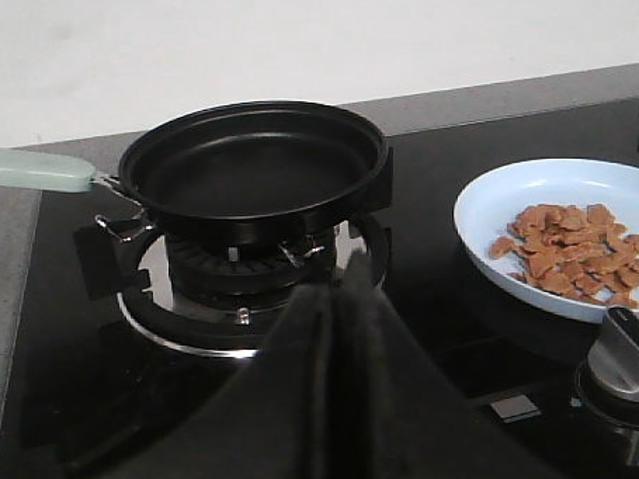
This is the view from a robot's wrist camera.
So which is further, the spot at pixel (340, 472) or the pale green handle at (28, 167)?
the pale green handle at (28, 167)
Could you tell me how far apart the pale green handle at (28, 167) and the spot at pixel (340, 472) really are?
about 32.4 cm
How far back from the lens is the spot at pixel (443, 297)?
about 43.9 cm
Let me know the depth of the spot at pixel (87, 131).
about 67.5 cm
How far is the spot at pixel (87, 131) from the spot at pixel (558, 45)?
about 51.1 cm
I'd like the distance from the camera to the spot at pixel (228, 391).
about 8.5 cm
